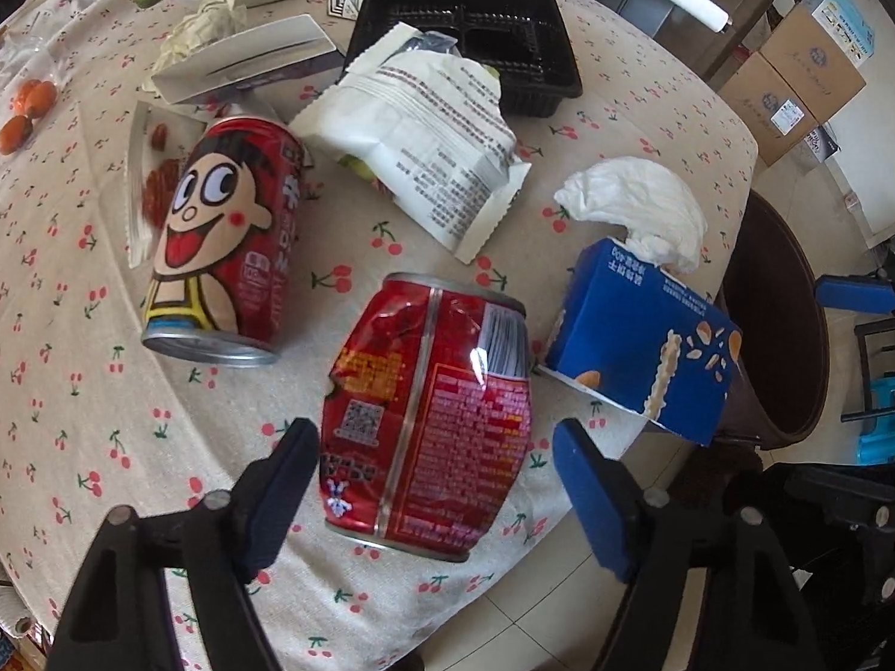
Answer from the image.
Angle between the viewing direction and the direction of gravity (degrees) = 18
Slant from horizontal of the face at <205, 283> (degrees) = 17
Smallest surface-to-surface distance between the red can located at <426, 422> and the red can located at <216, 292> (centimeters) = 1.8
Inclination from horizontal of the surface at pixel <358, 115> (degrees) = 24
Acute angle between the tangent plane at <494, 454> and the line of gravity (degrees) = 68
